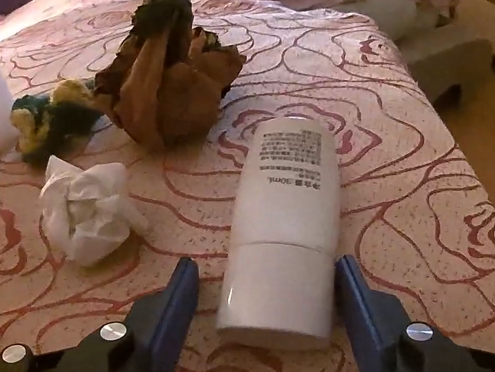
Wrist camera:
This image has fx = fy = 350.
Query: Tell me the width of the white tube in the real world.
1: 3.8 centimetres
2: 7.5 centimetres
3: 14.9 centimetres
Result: 1: 3.8 centimetres
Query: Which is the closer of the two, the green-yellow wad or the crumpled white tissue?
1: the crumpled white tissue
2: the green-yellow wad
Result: 1: the crumpled white tissue
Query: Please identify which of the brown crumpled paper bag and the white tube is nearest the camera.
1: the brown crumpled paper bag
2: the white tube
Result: 2: the white tube
